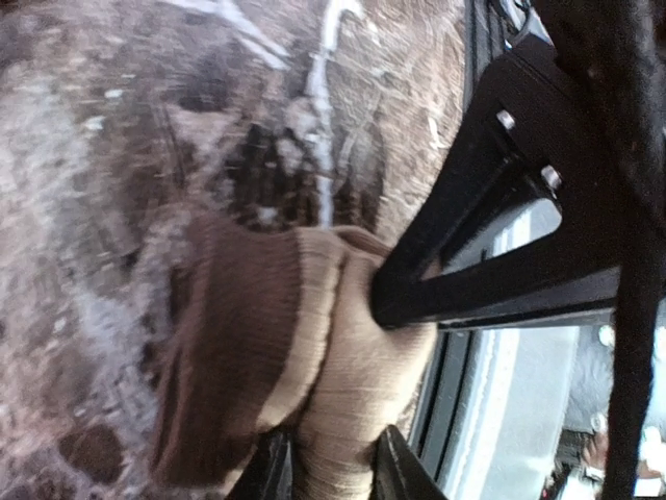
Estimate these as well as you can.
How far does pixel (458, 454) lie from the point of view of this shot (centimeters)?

The depth is 17.7 cm.

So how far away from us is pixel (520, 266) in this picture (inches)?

It's about 2.6 in away.

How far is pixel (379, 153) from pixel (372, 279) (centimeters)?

5.3 cm

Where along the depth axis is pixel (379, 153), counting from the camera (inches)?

The camera is 5.2 in from pixel (379, 153).

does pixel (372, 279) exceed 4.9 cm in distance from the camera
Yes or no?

Yes.

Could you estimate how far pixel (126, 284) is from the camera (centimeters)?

The camera is 7.2 cm from pixel (126, 284).

